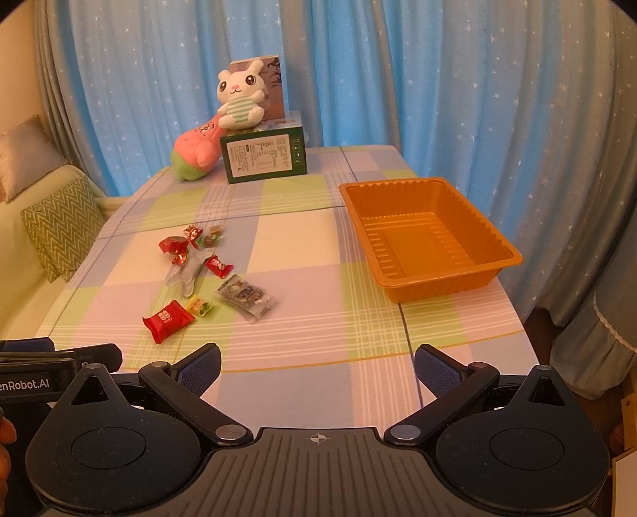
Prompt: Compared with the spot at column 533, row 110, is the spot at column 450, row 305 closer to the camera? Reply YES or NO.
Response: YES

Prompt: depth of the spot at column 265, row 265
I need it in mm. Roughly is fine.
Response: It's about 476 mm away.

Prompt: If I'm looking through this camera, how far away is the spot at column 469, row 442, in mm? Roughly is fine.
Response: It's about 50 mm away.

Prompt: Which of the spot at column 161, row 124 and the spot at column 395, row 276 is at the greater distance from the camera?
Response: The spot at column 161, row 124 is the more distant one.

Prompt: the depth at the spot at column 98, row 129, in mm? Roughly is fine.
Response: It's roughly 1087 mm from the lens.

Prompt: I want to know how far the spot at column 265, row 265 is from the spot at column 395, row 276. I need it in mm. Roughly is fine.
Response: They're about 204 mm apart.

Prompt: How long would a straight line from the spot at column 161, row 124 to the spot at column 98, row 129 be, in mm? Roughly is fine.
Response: About 463 mm apart.

